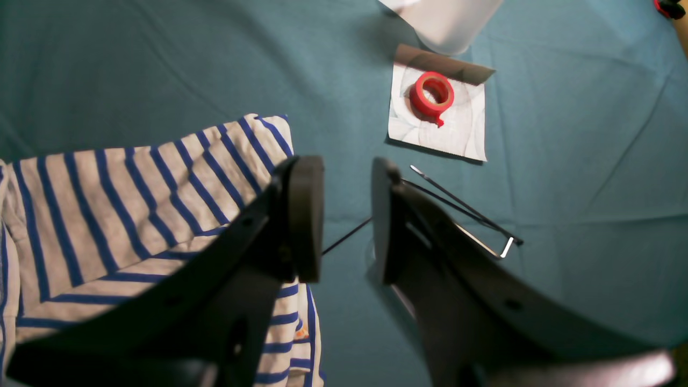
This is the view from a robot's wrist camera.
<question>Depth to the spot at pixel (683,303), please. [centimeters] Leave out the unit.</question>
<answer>36.8</answer>
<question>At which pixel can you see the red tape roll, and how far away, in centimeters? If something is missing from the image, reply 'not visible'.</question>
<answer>(431,96), 33.6 centimetres</answer>
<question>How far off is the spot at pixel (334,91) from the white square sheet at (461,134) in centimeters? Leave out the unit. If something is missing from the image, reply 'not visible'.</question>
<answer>15.4</answer>
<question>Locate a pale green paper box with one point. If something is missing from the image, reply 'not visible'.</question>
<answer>not visible</answer>
